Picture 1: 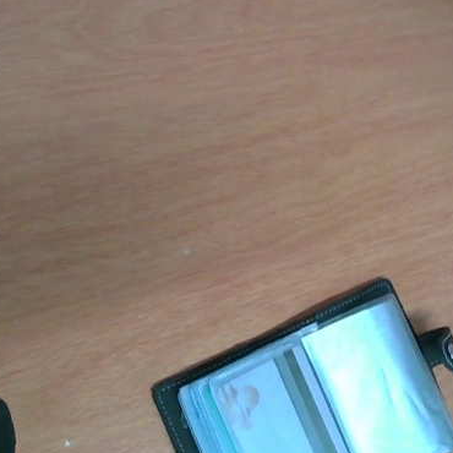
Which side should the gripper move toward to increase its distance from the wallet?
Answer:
left
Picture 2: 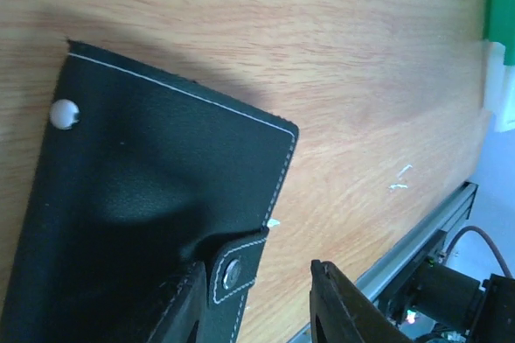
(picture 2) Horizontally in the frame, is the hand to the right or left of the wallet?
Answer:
right
